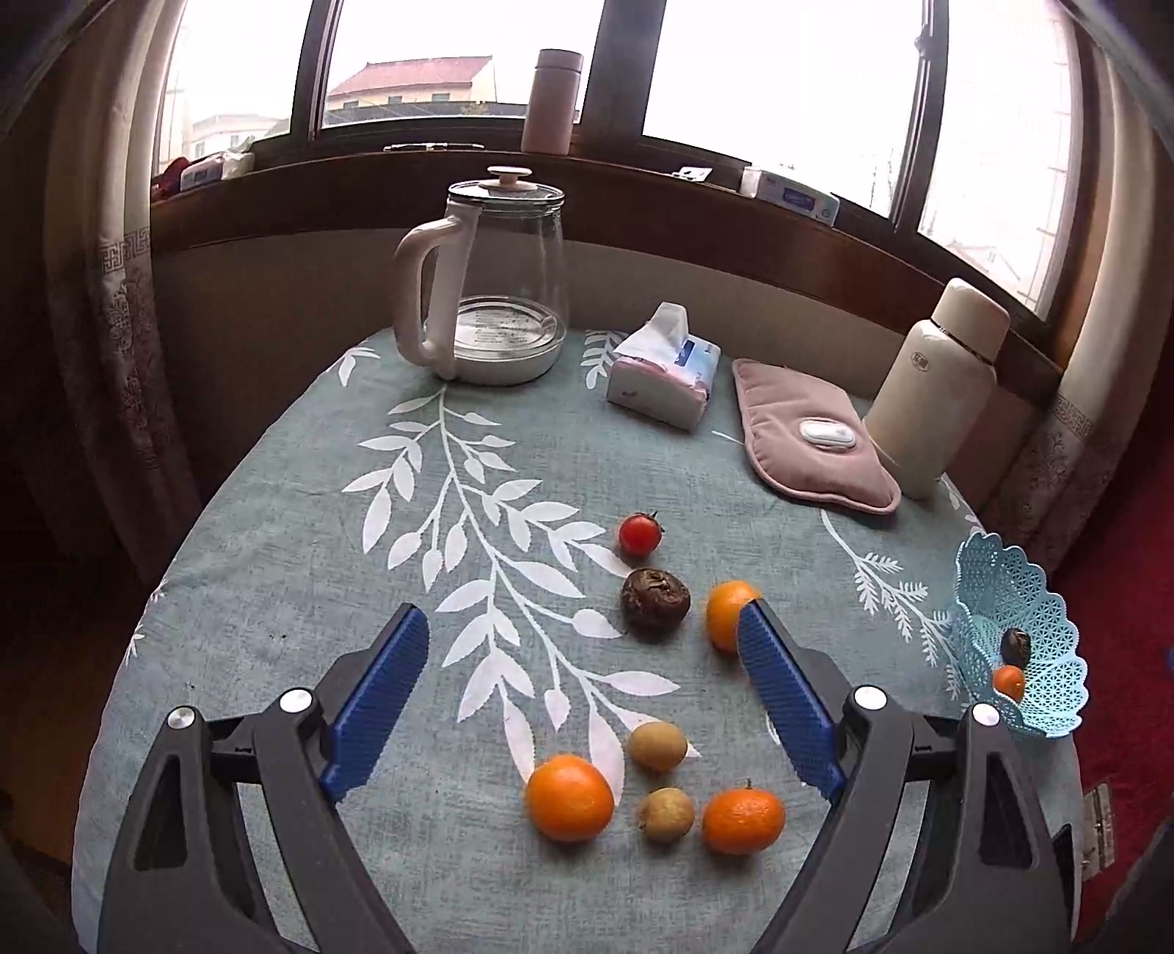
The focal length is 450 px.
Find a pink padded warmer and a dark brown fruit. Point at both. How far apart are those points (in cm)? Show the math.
Pink padded warmer: pixel (776, 398), depth ~ 44.8 cm
Dark brown fruit: pixel (654, 601), depth ~ 25.1 cm
Difference in the image plane ~ 23.1 cm
Depth difference = 44.8 - 25.1 = 19.7 cm
Straight-line distance = sqrt(difference in the image plane**2 + depth difference**2) = sqrt(23.1**2 + 19.7**2) = 30.4 cm
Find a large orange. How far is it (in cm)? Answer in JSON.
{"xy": [743, 820], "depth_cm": 14.9}
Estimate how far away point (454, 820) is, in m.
0.16
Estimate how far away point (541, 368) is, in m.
0.45
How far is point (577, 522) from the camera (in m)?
0.31
